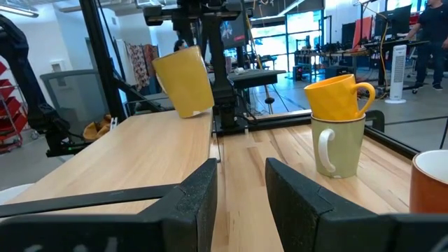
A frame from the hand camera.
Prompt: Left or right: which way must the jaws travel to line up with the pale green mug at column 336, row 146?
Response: right

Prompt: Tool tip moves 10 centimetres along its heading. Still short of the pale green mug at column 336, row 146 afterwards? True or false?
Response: true

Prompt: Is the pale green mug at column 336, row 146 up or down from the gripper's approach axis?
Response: down

